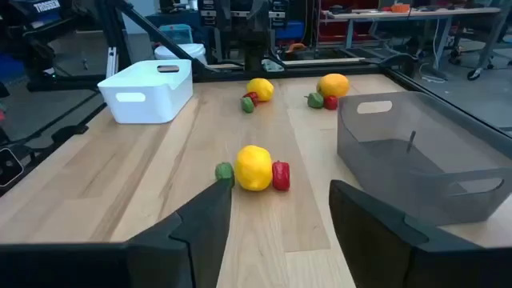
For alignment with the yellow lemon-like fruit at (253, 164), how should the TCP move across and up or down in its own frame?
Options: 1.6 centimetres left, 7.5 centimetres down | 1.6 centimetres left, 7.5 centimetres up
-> 1.6 centimetres left, 7.5 centimetres down
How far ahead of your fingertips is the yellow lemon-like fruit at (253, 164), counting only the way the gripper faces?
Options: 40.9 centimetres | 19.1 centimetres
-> 19.1 centimetres
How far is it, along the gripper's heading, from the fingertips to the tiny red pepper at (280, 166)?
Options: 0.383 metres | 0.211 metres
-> 0.211 metres
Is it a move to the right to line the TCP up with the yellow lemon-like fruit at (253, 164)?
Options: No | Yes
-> No
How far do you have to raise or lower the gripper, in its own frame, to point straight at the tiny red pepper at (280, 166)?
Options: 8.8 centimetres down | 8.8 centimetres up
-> 8.8 centimetres down
